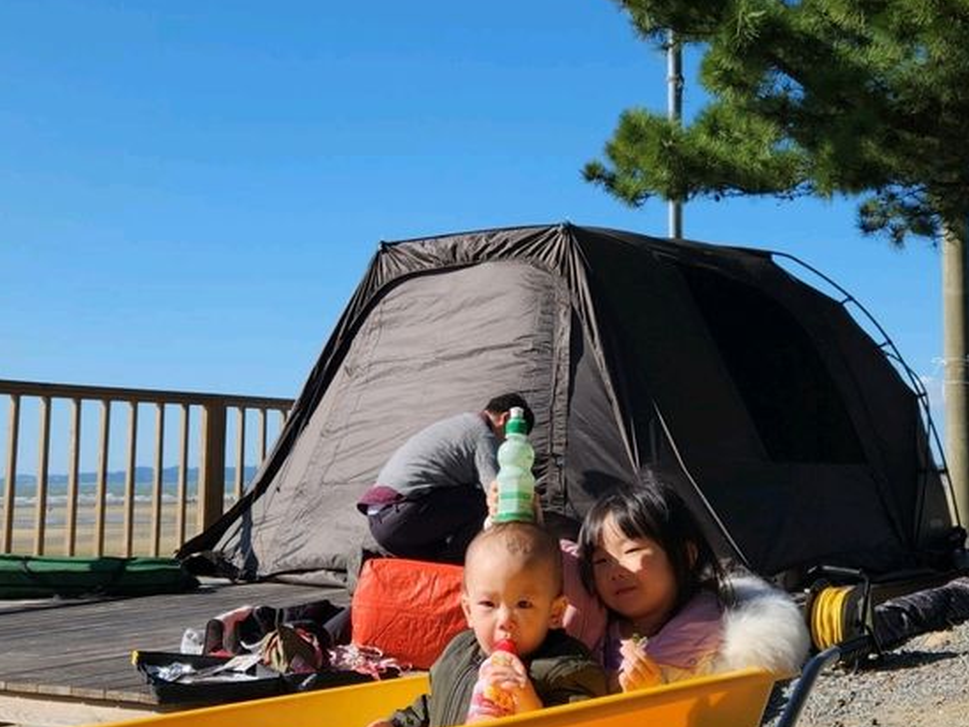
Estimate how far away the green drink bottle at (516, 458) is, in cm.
246.9
